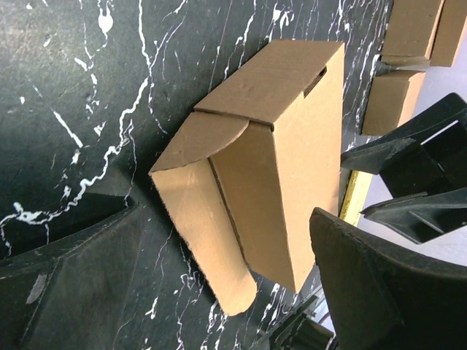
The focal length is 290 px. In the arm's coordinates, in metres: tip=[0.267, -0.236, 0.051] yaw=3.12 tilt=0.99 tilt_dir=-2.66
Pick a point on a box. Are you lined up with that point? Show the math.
Box: at (242, 175)
Spot straight below the gripper: (186, 197)
Error right in the image ≈ 0.028 m
Error up in the image ≈ 0.009 m
Image right, in the arm's axes = (cos(yaw), sin(yaw)) = (cos(3.12), sin(3.12)) = (-1.000, 0.022)
Image up, in the arm's axes = (-sin(yaw), cos(yaw)) = (-0.022, -1.000)
Move = error right × image right + error up × image up = 0.028 × (-1.000, 0.022) + 0.009 × (-0.022, -1.000) = (-0.028, -0.008) m
Goal = tip + move = (0.267, -0.236) + (-0.028, -0.008) = (0.239, -0.244) m
Length of the move = √((-0.028)² + (-0.008)²) = 0.029 m
Lined up (within 0.02 m)? 0.029 ≥ 0.02, so no
